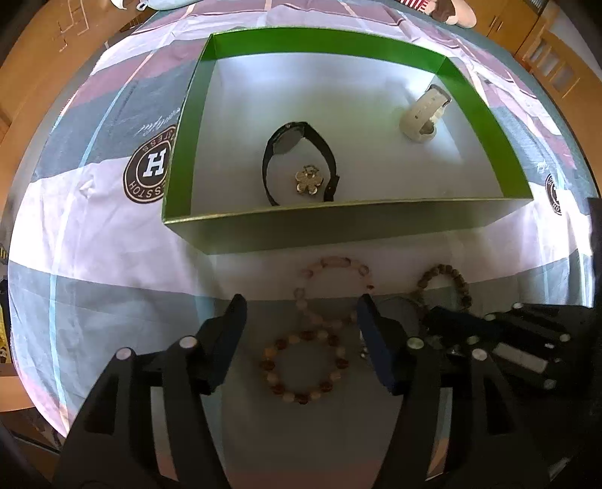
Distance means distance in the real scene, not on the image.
What's the as-the-crow-flies distance from the spot at (x=464, y=280) to the spot at (x=338, y=228)? A rough figure will do. -> 136 millimeters.
What's the as-the-crow-flies distance from the spot at (x=164, y=290) to the spot at (x=376, y=167)? A rough figure will do. -> 203 millimeters.
What's the as-the-crow-flies distance from the spot at (x=192, y=179) to the spot at (x=159, y=111)? A rough figure will do. -> 153 millimeters.
Say the depth of the spot at (x=192, y=179). A rough figure will do. -> 134 millimeters.
